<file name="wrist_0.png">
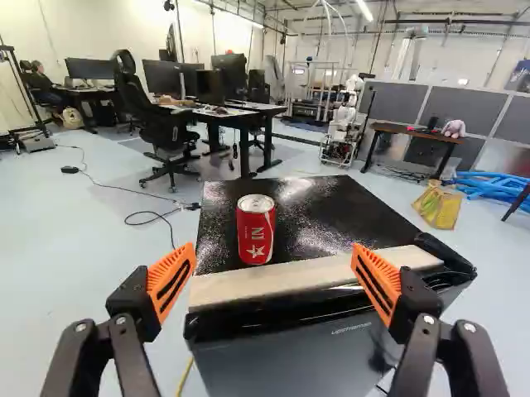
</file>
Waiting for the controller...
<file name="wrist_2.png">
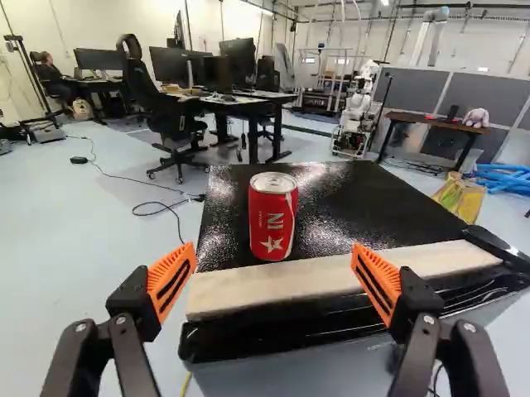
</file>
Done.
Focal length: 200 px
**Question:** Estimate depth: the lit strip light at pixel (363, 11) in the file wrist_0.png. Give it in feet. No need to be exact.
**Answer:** 17 feet.

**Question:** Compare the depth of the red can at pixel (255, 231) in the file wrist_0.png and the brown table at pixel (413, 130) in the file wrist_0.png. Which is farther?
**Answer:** The brown table is the more distant one.

